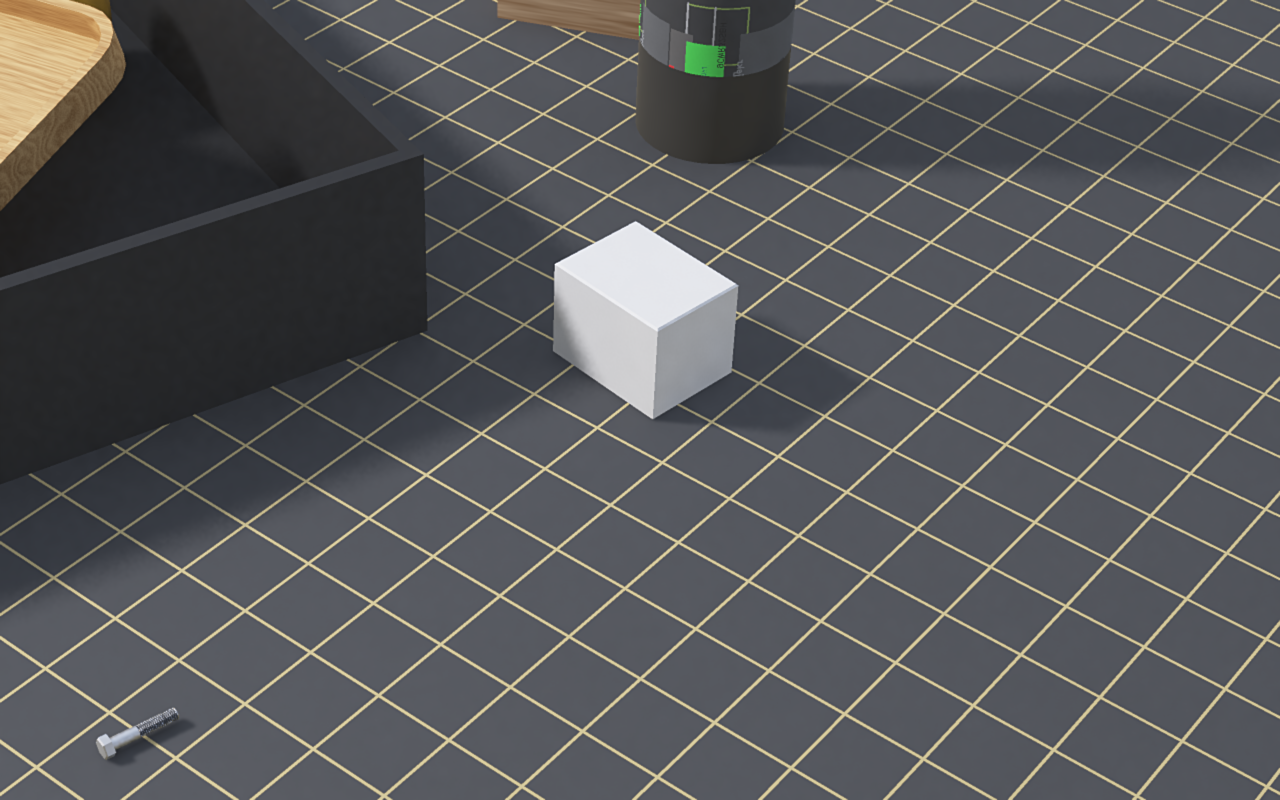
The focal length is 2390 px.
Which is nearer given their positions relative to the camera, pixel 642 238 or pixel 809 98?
pixel 642 238

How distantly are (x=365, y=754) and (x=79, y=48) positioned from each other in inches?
12.19

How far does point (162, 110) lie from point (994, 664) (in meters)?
0.417

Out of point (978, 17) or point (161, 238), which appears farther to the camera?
point (978, 17)

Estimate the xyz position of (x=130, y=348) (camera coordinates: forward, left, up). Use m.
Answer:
(0.778, 0.166, 0.017)

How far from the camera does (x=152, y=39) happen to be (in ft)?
3.203

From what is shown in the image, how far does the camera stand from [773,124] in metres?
0.943

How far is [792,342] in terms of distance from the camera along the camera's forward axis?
853 mm

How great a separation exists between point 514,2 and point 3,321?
1.112 feet

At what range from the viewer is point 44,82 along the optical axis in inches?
33.55

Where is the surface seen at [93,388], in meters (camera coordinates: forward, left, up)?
(0.778, 0.178, 0.004)

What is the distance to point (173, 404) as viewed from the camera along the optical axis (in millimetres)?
802

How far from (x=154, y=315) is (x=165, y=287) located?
0.011 m

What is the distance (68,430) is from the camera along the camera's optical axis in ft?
2.566

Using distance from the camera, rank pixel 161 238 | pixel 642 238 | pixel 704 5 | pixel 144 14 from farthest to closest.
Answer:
pixel 144 14 → pixel 704 5 → pixel 642 238 → pixel 161 238

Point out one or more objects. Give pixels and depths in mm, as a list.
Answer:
- bolt (134, 733): 691 mm

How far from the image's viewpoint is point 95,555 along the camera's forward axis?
0.755 meters

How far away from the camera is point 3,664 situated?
71.7 cm
